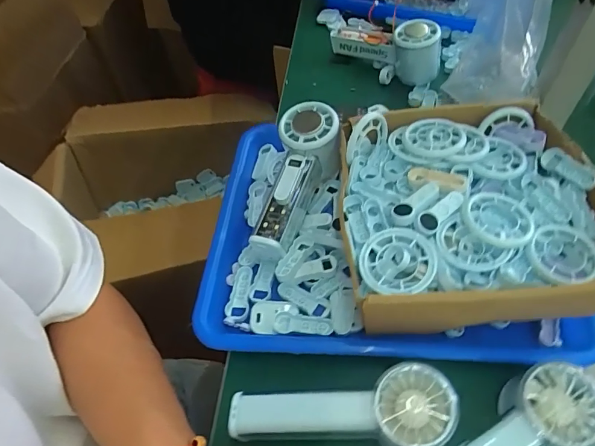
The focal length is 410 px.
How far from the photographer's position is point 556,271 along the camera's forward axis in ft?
0.93

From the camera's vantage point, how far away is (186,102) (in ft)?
2.98

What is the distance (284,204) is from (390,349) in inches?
6.21

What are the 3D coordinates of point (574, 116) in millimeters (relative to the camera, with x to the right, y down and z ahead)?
(405, -157, 552)

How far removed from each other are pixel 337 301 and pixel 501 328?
14.3 cm

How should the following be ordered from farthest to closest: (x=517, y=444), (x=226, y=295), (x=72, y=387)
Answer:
(x=226, y=295) → (x=72, y=387) → (x=517, y=444)

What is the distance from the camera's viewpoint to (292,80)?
0.57m

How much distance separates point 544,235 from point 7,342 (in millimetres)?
372

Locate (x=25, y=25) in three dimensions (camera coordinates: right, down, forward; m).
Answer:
(-0.631, -0.465, 1.070)

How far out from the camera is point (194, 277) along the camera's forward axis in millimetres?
591

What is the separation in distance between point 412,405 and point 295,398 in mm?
83

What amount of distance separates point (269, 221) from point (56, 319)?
0.17 metres

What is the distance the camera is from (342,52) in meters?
0.57

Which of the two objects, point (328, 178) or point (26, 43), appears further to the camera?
point (26, 43)

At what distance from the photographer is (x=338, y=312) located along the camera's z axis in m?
0.36

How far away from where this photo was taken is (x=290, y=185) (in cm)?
37.2

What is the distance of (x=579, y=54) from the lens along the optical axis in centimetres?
37.7

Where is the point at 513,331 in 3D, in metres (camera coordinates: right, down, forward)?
(0.184, 0.092, 0.324)

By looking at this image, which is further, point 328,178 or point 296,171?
point 328,178

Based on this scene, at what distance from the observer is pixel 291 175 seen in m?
0.38

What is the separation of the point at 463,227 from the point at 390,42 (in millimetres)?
315

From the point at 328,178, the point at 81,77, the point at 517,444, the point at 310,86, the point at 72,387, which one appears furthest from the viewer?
the point at 81,77

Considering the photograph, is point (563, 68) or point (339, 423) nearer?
point (339, 423)
